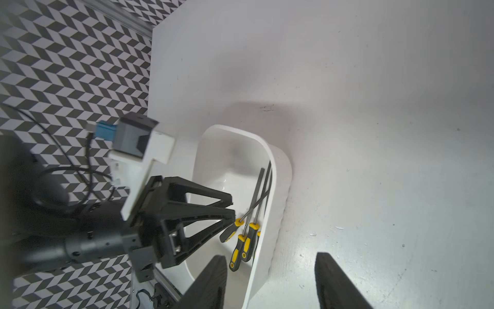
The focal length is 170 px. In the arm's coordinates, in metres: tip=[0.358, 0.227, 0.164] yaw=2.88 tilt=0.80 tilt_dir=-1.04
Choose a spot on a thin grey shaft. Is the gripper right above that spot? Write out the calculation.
Thin grey shaft: pixel (261, 173)
Going straight down, the gripper lands at: (327, 208)
Offset right in the picture ≈ -0.099 m
Offset up in the picture ≈ 0.041 m
Picture right, in the arm's axes = (cos(yaw), sin(yaw)) = (cos(2.88), sin(2.88)) = (-0.966, 0.259)
Picture up, in the arm's axes = (-sin(yaw), cos(yaw)) = (-0.259, -0.966)
Move = offset right × picture right + offset up × picture up = -0.099 × (-0.966, 0.259) + 0.041 × (-0.259, -0.966) = (0.085, -0.065) m
Target = tip + move = (0.358, 0.227) + (0.085, -0.065) = (0.443, 0.162) m
Length of the move = √(0.085² + (-0.065)²) = 0.107 m
Lined up (within 0.02 m)? 0.107 ≥ 0.02, so no
